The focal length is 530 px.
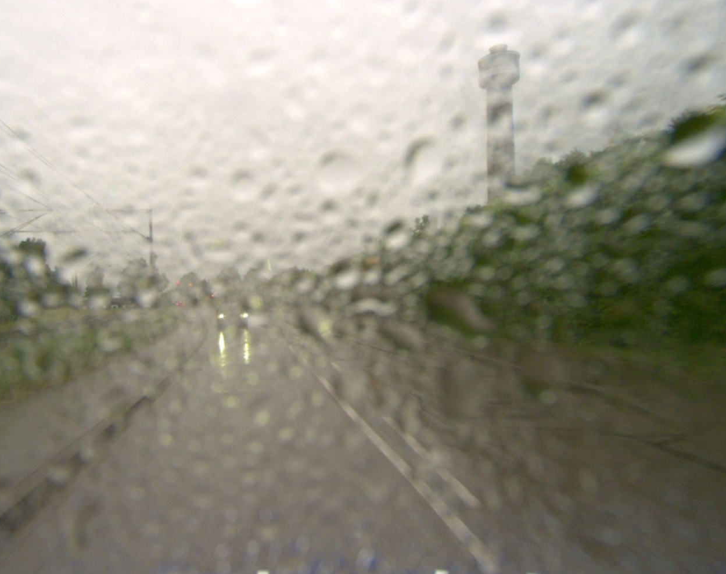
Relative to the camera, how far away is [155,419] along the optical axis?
716 centimetres

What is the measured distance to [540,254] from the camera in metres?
13.9

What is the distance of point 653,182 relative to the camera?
10286 mm

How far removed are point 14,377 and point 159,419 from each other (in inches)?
95.6

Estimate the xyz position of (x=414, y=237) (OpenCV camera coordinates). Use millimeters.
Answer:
(1934, -2128, 23946)

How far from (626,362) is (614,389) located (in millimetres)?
877

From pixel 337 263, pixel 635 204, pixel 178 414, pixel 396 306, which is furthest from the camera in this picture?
pixel 337 263

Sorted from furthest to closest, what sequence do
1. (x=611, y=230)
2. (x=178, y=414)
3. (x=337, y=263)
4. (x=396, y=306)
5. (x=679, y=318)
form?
1. (x=337, y=263)
2. (x=396, y=306)
3. (x=611, y=230)
4. (x=679, y=318)
5. (x=178, y=414)

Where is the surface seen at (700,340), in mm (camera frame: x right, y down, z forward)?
(5169, 872, 9545)

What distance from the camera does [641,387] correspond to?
10.5m

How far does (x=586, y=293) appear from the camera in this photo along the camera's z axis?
12.0 metres

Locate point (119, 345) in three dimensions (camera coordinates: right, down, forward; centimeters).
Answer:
(-658, 157, 1315)

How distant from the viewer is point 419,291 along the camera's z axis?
23.3m

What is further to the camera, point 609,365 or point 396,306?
point 396,306

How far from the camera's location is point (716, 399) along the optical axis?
9055 millimetres

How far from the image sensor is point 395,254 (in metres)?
26.8

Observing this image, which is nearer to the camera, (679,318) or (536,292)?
(679,318)

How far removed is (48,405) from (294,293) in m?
55.1

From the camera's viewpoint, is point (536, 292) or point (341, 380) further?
point (536, 292)

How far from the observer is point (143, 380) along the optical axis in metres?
9.80

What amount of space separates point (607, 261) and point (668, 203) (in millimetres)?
2387

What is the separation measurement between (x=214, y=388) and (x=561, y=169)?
2800 cm

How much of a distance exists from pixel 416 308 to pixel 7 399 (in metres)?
19.3
